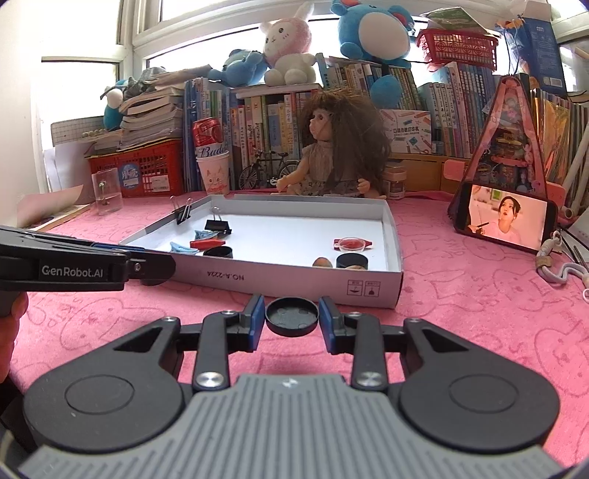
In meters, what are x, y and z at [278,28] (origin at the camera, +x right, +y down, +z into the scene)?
(-0.036, -0.560, 0.591)

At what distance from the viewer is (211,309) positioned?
225 millimetres

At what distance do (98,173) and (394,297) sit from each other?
65.8cm

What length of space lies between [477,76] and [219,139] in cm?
63.7

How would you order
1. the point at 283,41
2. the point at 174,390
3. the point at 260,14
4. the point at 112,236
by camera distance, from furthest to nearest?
the point at 260,14
the point at 283,41
the point at 112,236
the point at 174,390

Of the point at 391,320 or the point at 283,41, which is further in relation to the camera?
the point at 283,41

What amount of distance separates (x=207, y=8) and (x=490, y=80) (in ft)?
2.904

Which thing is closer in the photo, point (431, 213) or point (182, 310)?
point (182, 310)

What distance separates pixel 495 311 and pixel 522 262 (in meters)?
0.137

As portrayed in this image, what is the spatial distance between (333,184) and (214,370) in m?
0.480

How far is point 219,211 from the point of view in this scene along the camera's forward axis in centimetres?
48.0

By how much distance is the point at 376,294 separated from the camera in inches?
8.40

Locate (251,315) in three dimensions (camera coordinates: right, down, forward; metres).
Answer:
(-0.017, 0.033, 0.108)

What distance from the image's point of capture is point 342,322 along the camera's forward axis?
10.0 cm

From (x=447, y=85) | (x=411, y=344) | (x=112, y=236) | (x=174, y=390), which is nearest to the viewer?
(x=174, y=390)

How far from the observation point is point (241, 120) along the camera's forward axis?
634 mm

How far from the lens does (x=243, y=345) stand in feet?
0.314

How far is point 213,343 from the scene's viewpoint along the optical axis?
0.242 ft

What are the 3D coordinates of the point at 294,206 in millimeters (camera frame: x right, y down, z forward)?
(5, -46, 445)

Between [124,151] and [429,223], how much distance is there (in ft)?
2.559

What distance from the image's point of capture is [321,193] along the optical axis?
20.98 inches

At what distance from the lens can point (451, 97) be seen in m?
0.483

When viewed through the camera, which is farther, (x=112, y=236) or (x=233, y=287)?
(x=112, y=236)
